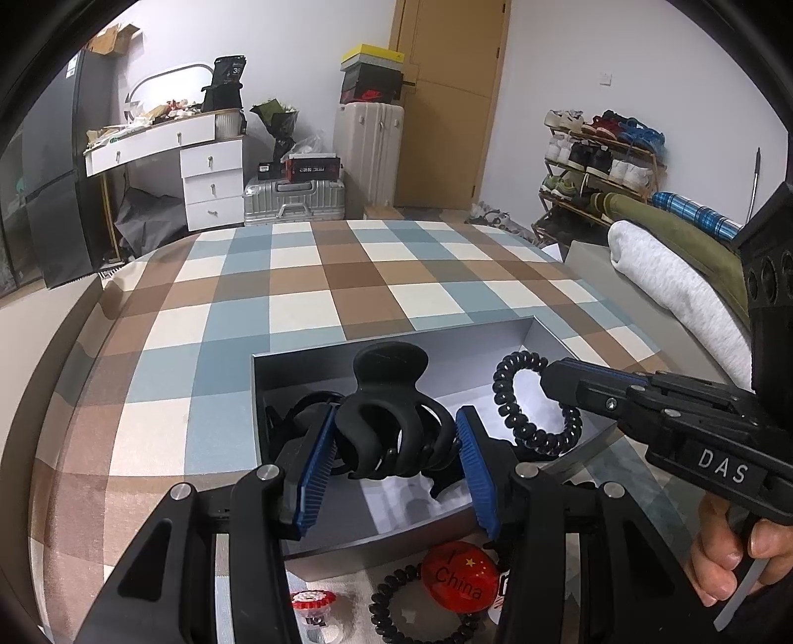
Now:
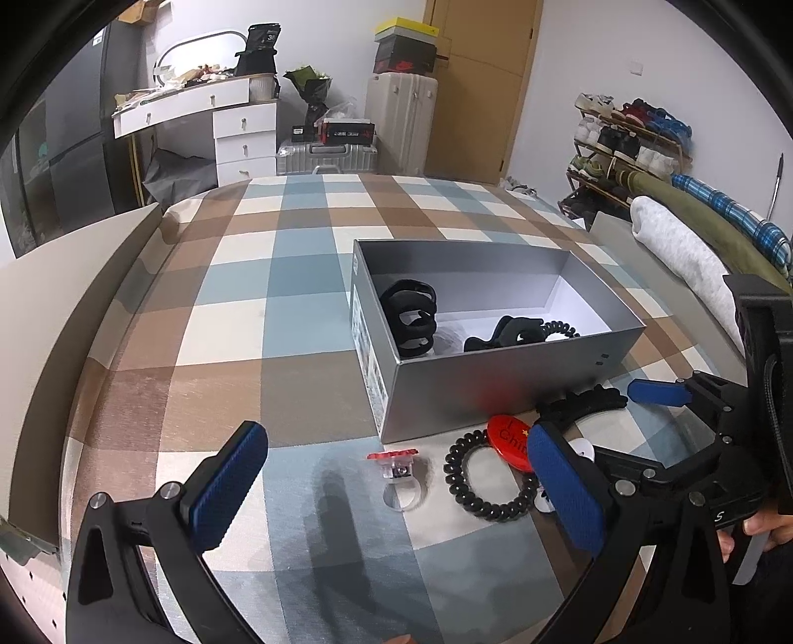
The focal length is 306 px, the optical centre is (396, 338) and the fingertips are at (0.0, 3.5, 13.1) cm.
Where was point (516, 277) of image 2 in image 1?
[469, 361]
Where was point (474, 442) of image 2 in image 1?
[404, 581]
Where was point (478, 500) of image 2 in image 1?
[407, 639]
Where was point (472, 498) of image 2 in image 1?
[401, 638]
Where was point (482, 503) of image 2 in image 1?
[412, 641]
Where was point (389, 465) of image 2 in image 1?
[304, 615]
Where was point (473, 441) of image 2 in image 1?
[403, 580]
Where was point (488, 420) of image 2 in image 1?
[424, 554]
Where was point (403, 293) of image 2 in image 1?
[311, 409]
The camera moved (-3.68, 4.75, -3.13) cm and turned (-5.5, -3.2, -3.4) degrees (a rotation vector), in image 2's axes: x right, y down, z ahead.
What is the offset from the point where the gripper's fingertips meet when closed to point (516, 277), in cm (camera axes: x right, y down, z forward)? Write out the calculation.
Same point in image 1: (469, 361)
Lens distortion: too large to triangulate
Estimated depth ≈ 21.8 cm
Right of the camera ≈ 9.2 cm
Down from the camera ≈ -4.7 cm
Offset = (right, down, depth) − fingertips = (9.2, -4.7, 21.8) − (0.0, 3.5, 13.1) = (9.2, -8.2, 8.7) cm
Would the fingertips close on that exact spot? no
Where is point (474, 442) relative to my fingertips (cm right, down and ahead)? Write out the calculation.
Same point in image 1: (404, 581)
Lens distortion: too large to triangulate
Estimated depth ≈ 15.2 cm
Right of the camera ≈ 4.1 cm
Down from the camera ≈ 5.5 cm
Offset = (right, down, depth) − fingertips = (4.1, 5.5, 15.2) − (0.0, 3.5, 13.1) = (4.1, 2.0, 2.1) cm
Would the fingertips close on that exact spot? no
